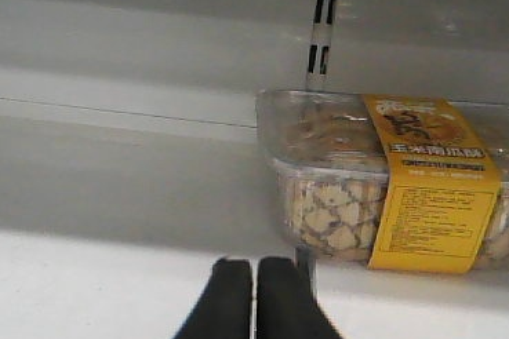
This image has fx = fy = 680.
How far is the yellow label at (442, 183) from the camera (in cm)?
43.9
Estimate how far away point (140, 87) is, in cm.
68.2
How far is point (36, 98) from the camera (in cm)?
69.7
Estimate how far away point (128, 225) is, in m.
0.531
